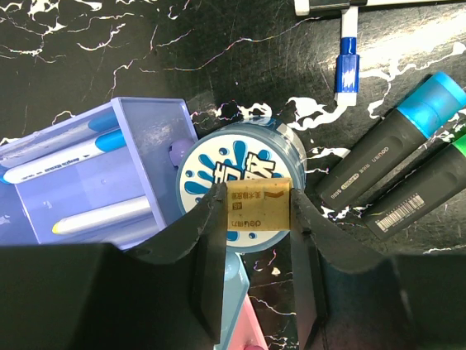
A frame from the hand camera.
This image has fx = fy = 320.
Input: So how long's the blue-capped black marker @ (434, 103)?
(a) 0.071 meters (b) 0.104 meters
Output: b
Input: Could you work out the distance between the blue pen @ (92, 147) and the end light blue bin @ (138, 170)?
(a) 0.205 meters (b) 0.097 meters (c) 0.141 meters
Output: b
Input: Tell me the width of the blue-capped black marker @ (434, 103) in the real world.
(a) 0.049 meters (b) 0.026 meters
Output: b
